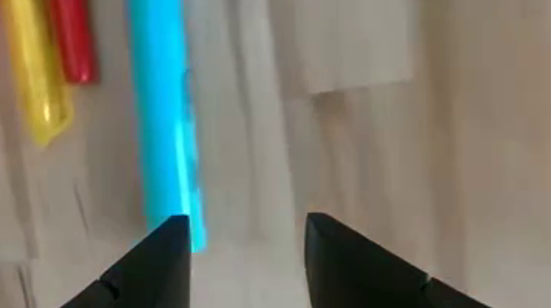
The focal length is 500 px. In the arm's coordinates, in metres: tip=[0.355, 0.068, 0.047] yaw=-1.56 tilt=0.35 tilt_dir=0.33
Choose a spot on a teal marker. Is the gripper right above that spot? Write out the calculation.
Teal marker: at (158, 54)
Spot straight below the gripper: (254, 198)
Error right in the image ≈ -0.030 m
Error up in the image ≈ 0.045 m
Image right, in the arm's axes = (cos(yaw), sin(yaw)) = (cos(-1.56), sin(-1.56)) = (0.011, -1.000)
Image up, in the arm's axes = (-sin(yaw), cos(yaw)) = (1.000, 0.011)
Move = error right * image right + error up * image up = -0.030 * (0.011, -1.000) + 0.045 * (1.000, 0.011) = (0.045, 0.030) m
New position = tip + move = (0.355, 0.068) + (0.045, 0.030) = (0.400, 0.098) m
Length of the move = sqrt(0.045^2 + 0.030^2) = 0.054 m
Lined up (within 0.02 m)? 0.054 >= 0.02, so no
